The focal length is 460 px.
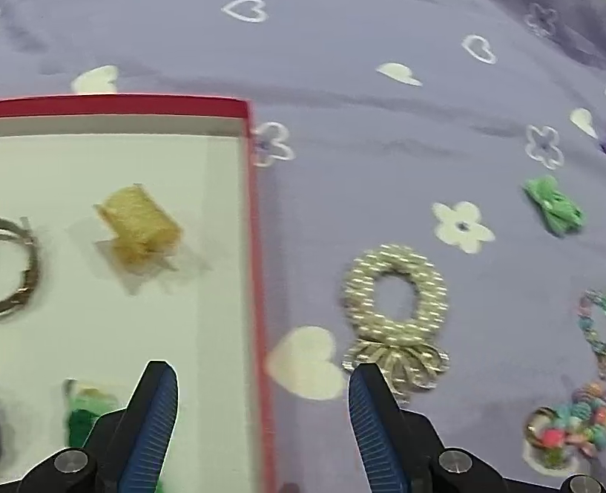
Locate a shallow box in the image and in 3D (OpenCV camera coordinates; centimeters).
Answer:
(216,252), at (-4.7, 0.3, 24.3)

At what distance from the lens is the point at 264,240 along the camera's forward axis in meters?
0.25

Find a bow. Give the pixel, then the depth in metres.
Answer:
(555, 204), 0.302 metres

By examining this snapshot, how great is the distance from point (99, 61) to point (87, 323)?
22.6 cm

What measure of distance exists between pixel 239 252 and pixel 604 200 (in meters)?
0.33

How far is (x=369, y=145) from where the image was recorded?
31.5 cm

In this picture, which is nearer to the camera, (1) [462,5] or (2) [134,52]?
(2) [134,52]

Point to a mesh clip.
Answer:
(139, 232)

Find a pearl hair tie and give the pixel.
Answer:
(395, 308)

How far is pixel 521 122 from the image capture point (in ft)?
1.18

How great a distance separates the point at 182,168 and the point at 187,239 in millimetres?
55

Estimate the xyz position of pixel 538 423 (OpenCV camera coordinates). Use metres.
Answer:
(0.128, 0.092, 0.209)

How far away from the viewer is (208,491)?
0.549ft

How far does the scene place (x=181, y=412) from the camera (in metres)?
0.19

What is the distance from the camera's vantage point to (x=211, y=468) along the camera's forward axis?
0.17 metres

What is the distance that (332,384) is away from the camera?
20.8 cm

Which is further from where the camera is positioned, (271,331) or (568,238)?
(568,238)

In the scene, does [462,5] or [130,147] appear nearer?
[130,147]

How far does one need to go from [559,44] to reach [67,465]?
0.63 m

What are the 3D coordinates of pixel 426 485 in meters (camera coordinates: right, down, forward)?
(0.023, 0.043, 0.073)

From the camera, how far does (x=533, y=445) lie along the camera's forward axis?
202mm
